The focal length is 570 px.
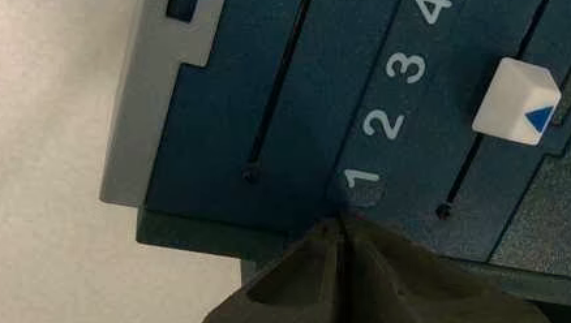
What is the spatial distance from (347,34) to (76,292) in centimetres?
18.4

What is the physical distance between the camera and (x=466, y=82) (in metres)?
0.137

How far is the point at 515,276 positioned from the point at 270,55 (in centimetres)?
10.6

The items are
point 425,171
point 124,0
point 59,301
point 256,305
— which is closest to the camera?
point 256,305

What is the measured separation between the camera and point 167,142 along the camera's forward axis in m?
0.128

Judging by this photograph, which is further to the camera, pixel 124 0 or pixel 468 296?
pixel 124 0

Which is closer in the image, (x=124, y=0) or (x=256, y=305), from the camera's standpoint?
(x=256, y=305)

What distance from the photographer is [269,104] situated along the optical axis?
0.129 metres

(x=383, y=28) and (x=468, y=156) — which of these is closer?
(x=383, y=28)

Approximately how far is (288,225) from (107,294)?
141 mm

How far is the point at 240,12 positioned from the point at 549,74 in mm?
74

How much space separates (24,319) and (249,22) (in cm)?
19.6

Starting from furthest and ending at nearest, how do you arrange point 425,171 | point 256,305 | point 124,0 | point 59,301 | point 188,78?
1. point 59,301
2. point 124,0
3. point 425,171
4. point 188,78
5. point 256,305

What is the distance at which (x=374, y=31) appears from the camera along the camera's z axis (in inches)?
4.94

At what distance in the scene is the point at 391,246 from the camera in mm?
112

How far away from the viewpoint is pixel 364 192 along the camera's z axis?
5.72 inches

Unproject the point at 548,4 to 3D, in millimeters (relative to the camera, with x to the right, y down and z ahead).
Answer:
(63, -38, 131)

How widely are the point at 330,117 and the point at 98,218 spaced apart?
138 millimetres

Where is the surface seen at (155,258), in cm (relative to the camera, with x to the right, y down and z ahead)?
(-5.6, 4.2, 25.0)

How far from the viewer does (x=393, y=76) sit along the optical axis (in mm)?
131

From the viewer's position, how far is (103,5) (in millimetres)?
197

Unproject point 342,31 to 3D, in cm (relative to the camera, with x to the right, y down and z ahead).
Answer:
(1.3, -2.9, 12.4)

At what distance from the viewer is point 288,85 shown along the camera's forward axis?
127 mm
